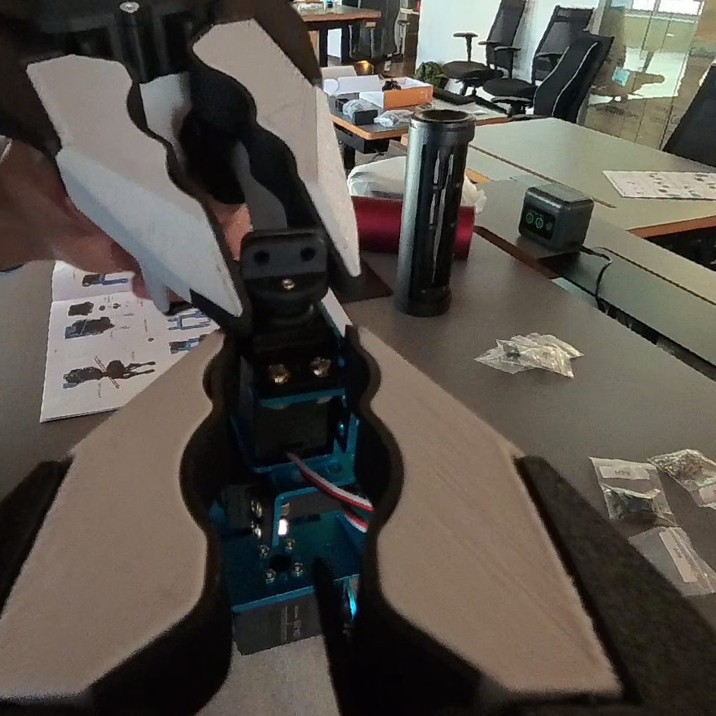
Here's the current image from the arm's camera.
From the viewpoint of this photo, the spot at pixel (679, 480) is 43.4 cm away.
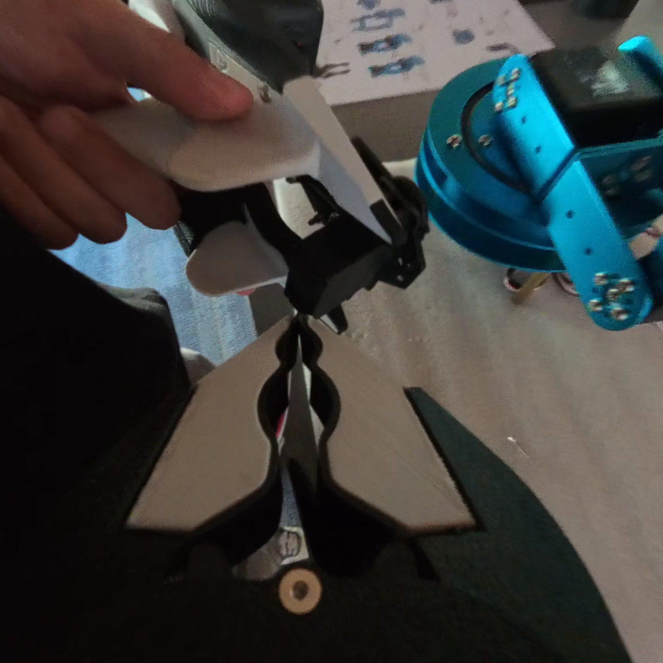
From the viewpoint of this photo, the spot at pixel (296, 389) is 20.2 cm away.
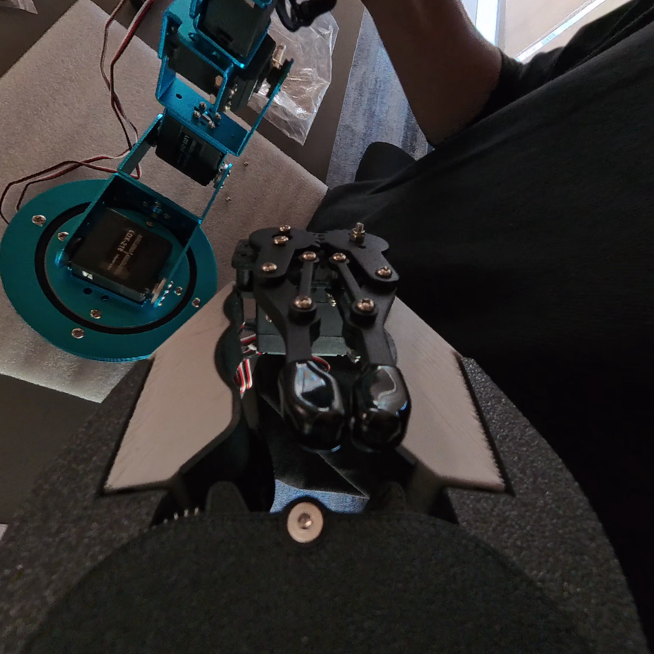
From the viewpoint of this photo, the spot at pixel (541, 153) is 21.3 cm away.
